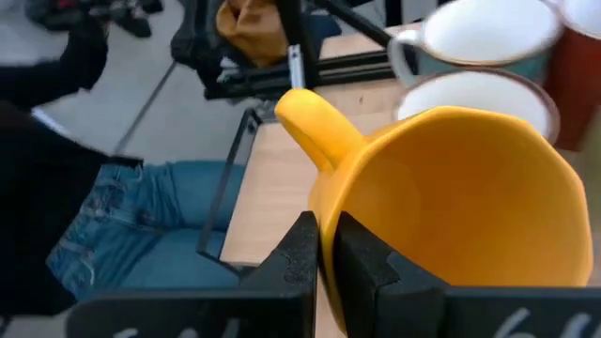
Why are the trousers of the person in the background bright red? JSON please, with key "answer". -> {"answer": "They aren't red; the person is wearing blue jeans."}
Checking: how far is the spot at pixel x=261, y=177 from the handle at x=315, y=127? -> 28.3cm
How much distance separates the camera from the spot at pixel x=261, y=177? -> 38.2cm
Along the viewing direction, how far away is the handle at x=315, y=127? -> 10.5cm
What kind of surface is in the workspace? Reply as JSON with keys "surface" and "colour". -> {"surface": "table", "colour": "light wood tone"}
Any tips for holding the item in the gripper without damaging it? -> Grip the wall gently, don't squeeze hard.
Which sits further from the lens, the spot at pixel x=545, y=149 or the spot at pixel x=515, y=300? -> the spot at pixel x=545, y=149
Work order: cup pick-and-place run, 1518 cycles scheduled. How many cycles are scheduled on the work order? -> 1518 cycles
